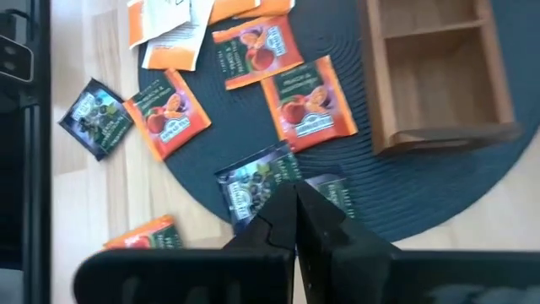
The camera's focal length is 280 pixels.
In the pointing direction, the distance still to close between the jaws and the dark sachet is 12.1 cm.
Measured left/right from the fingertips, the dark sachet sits 2.7 cm left.
